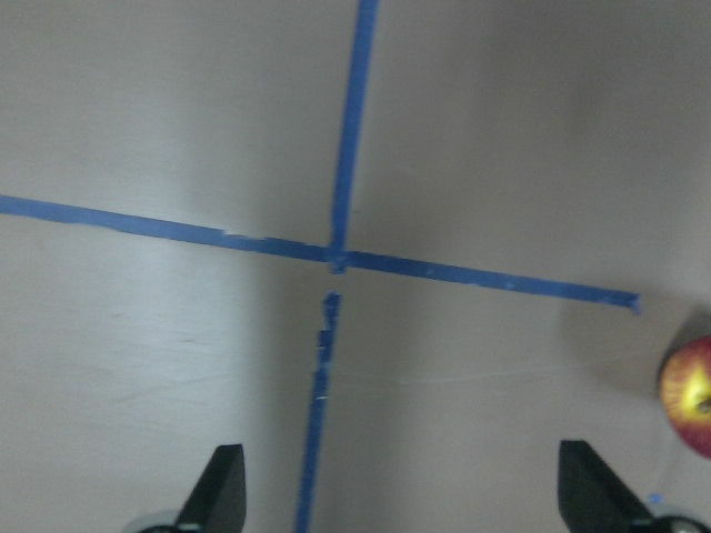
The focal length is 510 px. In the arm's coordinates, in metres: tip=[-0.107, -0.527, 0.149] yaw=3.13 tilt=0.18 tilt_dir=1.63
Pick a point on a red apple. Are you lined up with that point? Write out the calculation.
Red apple: at (684, 380)
Spot straight below the gripper: (375, 291)
Error right in the image ~ 0.191 m
Error up in the image ~ -0.058 m
Image right, in the arm's axes = (cos(yaw), sin(yaw)) = (cos(3.13), sin(3.13)) = (-1.000, 0.012)
Image up, in the arm's axes = (-sin(yaw), cos(yaw)) = (-0.012, -1.000)
Move = error right * image right + error up * image up = 0.191 * (-1.000, 0.012) + (-0.058) * (-0.012, -1.000) = (-0.190, 0.060) m
Goal = tip + move = (-0.107, -0.527) + (-0.190, 0.060) = (-0.297, -0.467) m
Length of the move = sqrt((-0.190)**2 + 0.060**2) = 0.199 m
Lined up (within 0.02 m)? 0.199 >= 0.02, so no
